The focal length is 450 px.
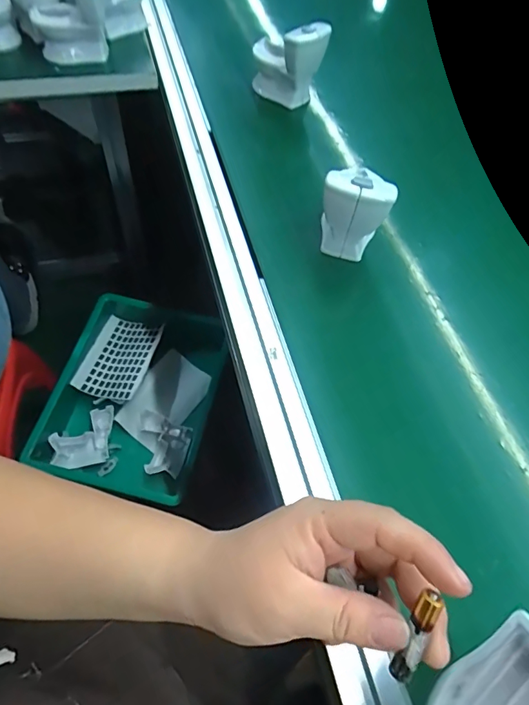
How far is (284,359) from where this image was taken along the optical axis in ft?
1.401

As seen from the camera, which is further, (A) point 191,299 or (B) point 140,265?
(A) point 191,299

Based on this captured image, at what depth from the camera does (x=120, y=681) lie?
1.065 ft

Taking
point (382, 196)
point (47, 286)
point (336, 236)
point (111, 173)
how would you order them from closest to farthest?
point (382, 196)
point (336, 236)
point (111, 173)
point (47, 286)

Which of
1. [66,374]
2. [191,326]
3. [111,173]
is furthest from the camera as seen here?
[111,173]

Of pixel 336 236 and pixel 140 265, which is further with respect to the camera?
pixel 140 265

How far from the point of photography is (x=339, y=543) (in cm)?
21.7

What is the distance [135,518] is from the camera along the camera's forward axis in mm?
273

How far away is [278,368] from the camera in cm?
42.2

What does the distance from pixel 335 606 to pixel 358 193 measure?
0.338 metres

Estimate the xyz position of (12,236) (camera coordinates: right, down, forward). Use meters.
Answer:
(-0.642, -0.295, 1.156)

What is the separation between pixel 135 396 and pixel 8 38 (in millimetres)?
549

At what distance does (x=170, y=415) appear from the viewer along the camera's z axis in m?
0.836

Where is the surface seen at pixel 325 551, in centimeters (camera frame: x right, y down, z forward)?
(3.0, 9.7, 22.1)

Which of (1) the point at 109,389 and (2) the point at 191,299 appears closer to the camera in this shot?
(1) the point at 109,389

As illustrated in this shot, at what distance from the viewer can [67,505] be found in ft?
0.909

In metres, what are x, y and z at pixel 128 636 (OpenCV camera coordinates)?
(-0.111, 0.231, 0.368)

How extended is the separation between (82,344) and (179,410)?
213 millimetres

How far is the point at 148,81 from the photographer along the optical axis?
2.062 ft

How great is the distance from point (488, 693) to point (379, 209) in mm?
361

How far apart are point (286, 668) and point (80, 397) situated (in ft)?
1.777

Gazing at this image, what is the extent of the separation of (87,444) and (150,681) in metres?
0.488

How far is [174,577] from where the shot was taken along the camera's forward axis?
0.237 m
